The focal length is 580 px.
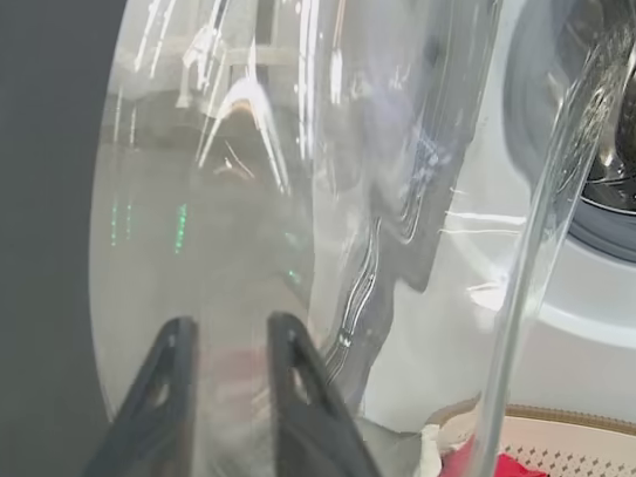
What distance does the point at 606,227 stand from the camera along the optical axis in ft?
1.699

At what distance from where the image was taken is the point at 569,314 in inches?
22.34

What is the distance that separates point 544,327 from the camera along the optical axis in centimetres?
56.3

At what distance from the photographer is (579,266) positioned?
21.39 inches

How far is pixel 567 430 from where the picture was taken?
1.985 feet

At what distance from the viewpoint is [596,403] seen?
60.4cm

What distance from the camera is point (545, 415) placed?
60.3 cm
